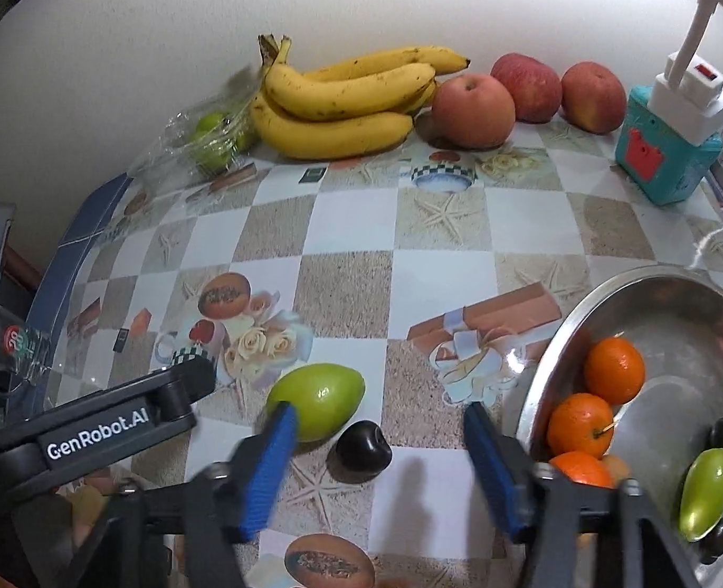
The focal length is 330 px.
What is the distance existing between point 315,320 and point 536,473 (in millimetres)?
163

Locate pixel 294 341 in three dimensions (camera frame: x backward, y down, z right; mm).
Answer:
(-205, 30, -44)

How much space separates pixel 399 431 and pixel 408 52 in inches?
12.58

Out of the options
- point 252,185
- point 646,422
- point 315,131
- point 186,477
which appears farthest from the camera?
point 252,185

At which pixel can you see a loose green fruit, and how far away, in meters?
(321,400), 0.150 meters

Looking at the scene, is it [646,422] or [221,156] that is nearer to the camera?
[646,422]

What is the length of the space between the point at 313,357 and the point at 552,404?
0.14 metres

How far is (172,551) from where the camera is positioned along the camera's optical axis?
14.6 cm

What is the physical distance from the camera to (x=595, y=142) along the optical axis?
0.24 m

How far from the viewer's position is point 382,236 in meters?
0.22

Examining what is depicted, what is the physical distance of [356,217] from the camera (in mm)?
239

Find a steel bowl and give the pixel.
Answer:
(716, 310)

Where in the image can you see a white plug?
[692, 112]

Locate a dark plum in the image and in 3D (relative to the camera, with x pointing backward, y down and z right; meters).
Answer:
(363, 450), at (-0.143, 0.075, 0.000)

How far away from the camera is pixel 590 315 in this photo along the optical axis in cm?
13.5

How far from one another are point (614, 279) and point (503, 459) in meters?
0.13

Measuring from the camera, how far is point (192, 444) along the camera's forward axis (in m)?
0.19

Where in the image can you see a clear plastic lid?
[15, 352]

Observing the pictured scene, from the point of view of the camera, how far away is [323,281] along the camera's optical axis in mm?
220

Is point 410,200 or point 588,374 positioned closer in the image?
point 588,374

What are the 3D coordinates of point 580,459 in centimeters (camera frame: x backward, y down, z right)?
(-9.6, 6.5, 8.9)

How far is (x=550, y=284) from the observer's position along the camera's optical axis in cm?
18.0
